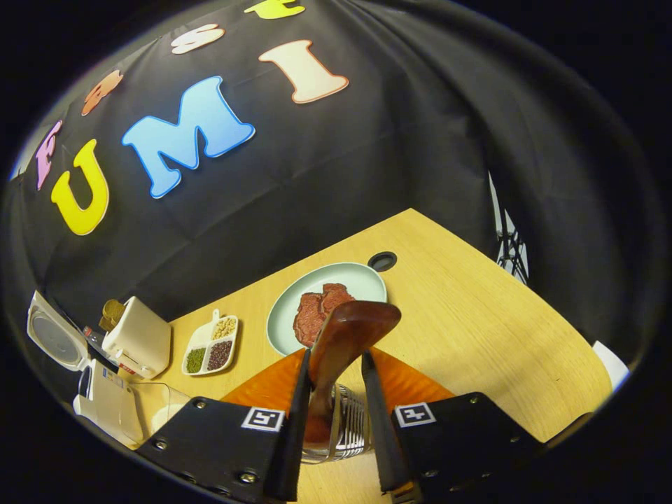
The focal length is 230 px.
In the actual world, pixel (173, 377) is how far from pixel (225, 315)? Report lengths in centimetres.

About 22.9 centimetres.

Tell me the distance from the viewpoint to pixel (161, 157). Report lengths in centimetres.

About 43.7 centimetres.

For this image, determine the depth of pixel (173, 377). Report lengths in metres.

About 0.330 metres.

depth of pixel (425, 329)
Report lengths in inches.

About 10.0 inches.

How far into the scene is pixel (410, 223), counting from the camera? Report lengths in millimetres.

About 478 millimetres.

